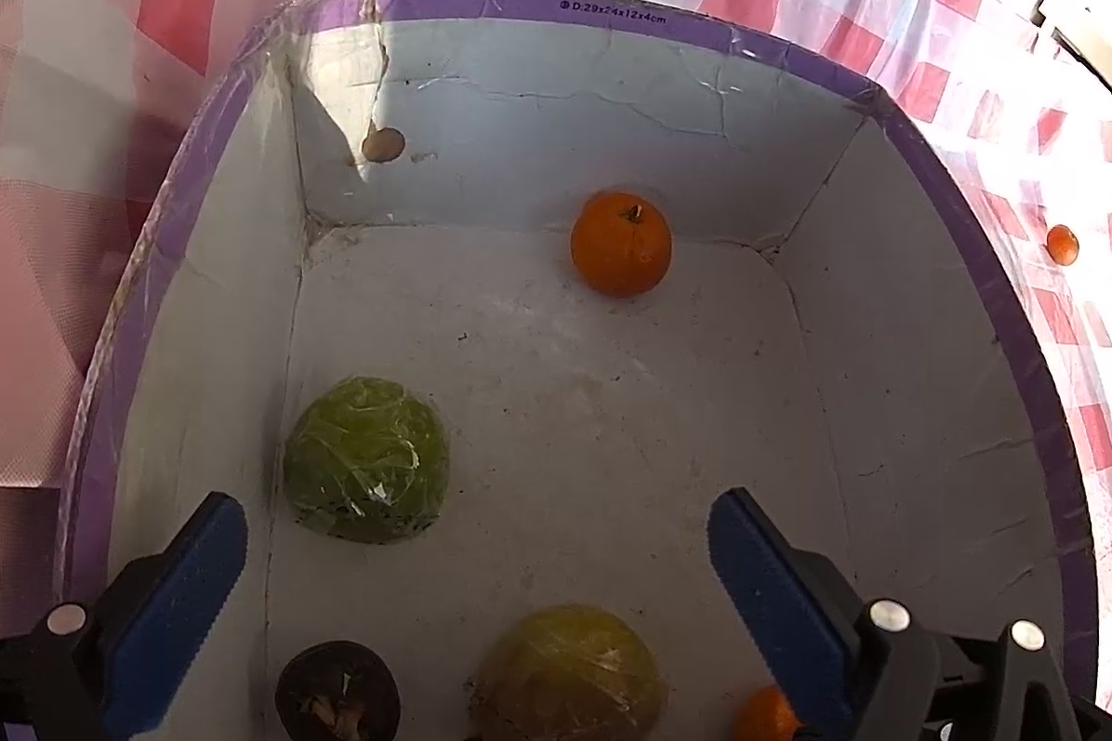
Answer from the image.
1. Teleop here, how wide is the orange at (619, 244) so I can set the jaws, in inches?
1.7 in.
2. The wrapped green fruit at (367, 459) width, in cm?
5.7 cm.
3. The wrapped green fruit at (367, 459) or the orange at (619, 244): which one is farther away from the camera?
The orange.
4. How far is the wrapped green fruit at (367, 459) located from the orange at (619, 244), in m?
0.131 m.
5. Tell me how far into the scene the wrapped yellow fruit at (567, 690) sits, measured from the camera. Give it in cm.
14.6 cm.
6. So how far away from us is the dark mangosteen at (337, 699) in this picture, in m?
0.145 m.
